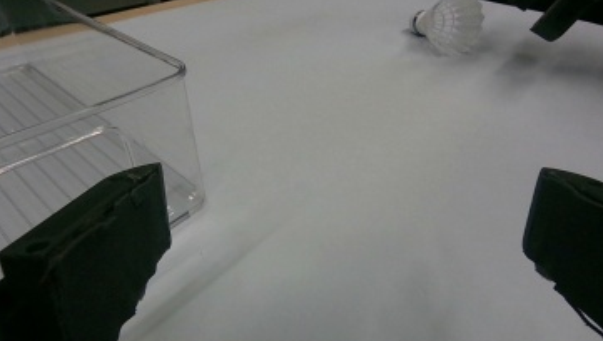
What distance separates the spot at pixel [246, 263] from the camera? Answer in a sentence.
The range from the camera to the spot at pixel [246, 263] is 17.3 cm.
What distance separates the spot at pixel [34, 111] from the camera? Answer in a sentence.
The range from the camera to the spot at pixel [34, 111] is 26.4 cm.
What distance separates the spot at pixel [383, 316] from the camera? Answer in a sentence.
The range from the camera to the spot at pixel [383, 316] is 15.5 cm.
